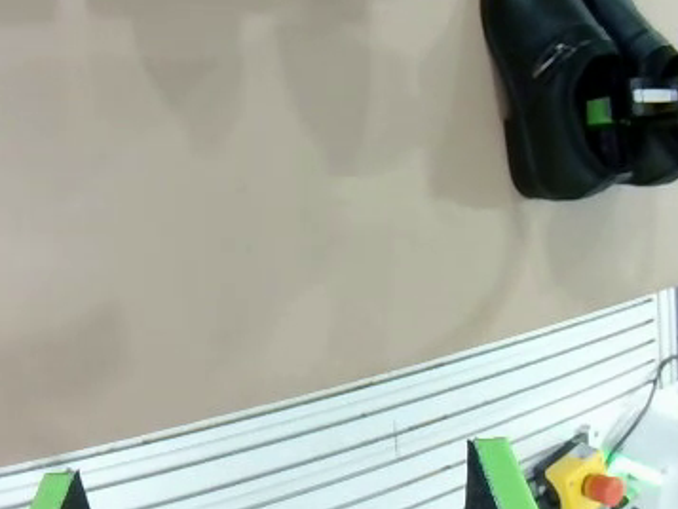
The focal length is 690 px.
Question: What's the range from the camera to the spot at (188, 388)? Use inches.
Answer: around 17.9in

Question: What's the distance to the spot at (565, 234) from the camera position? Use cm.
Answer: around 64.1cm

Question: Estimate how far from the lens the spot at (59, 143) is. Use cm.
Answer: around 41.0cm

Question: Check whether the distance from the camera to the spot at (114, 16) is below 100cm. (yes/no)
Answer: yes

